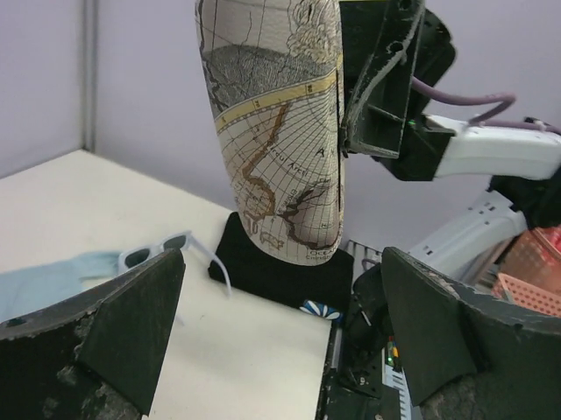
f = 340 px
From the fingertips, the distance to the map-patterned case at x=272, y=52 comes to eight centimetres.
